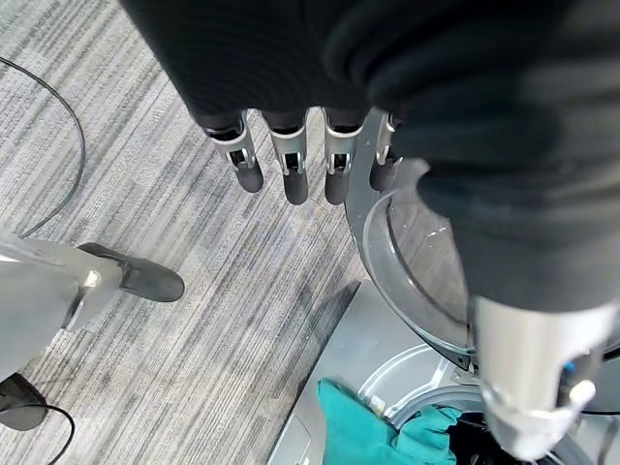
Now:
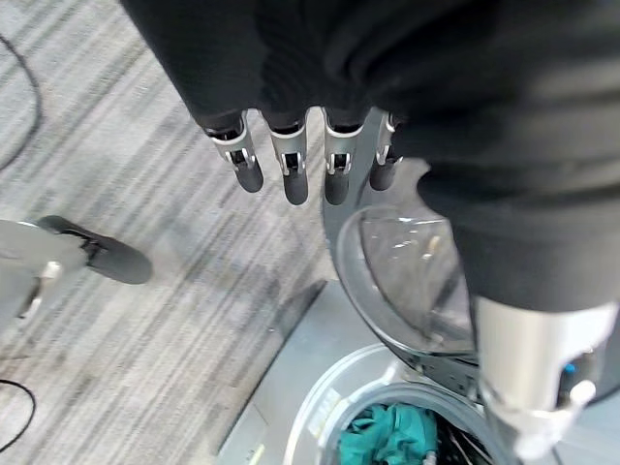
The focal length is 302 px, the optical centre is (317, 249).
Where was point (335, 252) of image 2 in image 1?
[362, 249]
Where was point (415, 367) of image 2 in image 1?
[466, 368]
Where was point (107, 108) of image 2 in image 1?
[128, 135]
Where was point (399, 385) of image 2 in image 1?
[451, 388]
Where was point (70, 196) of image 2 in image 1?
[102, 223]
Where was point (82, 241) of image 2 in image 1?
[117, 263]
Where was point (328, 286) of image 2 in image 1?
[362, 287]
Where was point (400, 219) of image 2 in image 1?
hidden
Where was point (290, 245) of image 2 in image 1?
[317, 248]
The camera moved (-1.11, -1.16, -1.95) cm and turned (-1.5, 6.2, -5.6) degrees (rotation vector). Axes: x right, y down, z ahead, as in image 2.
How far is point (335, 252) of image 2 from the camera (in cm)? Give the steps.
Match in image 1: (362, 249)
Lens distortion: small
Without the rotation = (362, 249) rotated by (1.5, -6.2, 5.6) degrees = (329, 244)
Parallax in y = 244 - 252 = -8 px, too small to triangulate
Depth: about 46.6 cm
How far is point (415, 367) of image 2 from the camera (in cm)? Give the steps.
Match in image 1: (466, 368)
Lens distortion: small
Without the rotation = (466, 368) rotated by (1.5, -6.2, 5.6) degrees = (415, 366)
Parallax in y = 366 - 367 = -1 px, too small to triangulate
Depth: about 52.1 cm
